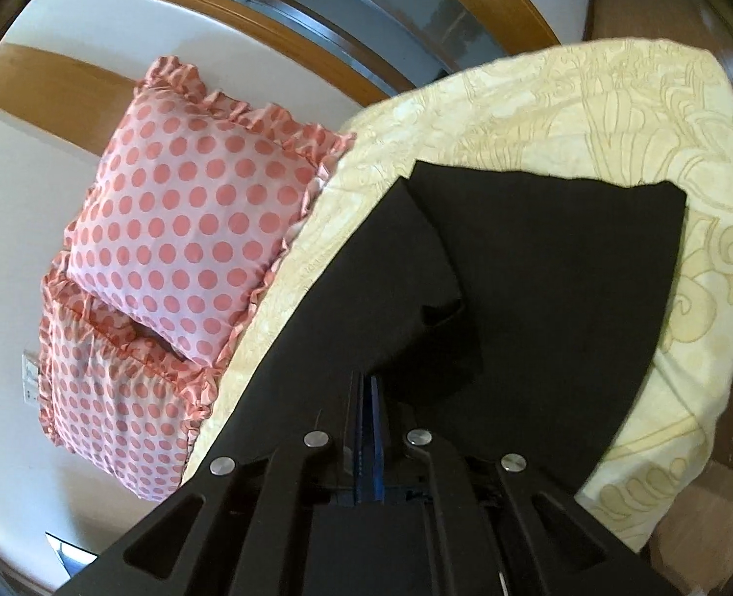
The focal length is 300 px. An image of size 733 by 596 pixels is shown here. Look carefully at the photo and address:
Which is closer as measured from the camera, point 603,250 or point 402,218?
point 603,250

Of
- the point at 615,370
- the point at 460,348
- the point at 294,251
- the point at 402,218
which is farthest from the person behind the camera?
the point at 294,251

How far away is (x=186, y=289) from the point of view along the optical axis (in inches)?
14.82

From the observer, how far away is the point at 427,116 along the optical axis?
23.9 cm

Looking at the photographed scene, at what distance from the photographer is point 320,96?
0.526 m

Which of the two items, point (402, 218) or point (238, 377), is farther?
point (238, 377)

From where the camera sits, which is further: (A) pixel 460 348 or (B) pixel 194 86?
(B) pixel 194 86

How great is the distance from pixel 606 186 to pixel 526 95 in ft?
0.346

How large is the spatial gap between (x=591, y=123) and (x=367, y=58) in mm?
2299

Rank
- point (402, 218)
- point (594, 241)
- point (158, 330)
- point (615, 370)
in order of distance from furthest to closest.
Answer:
point (158, 330) > point (402, 218) > point (594, 241) > point (615, 370)

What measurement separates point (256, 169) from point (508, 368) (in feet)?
1.265

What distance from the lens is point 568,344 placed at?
0.090 meters

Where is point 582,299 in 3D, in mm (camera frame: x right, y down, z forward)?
(79, 0, 90)

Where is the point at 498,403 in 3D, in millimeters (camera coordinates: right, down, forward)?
(51, 41, 103)

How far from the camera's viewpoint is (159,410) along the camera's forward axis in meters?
0.437

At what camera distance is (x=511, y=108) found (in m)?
0.156

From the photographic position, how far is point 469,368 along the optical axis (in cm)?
11.8

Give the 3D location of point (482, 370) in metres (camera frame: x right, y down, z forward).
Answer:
(0.047, 0.029, 0.114)

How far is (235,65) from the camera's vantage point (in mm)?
427

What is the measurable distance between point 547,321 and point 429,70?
2563mm

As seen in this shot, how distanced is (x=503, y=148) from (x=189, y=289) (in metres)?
0.412

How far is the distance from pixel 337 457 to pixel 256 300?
1.200 ft

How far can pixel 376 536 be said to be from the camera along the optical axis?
0.107 m
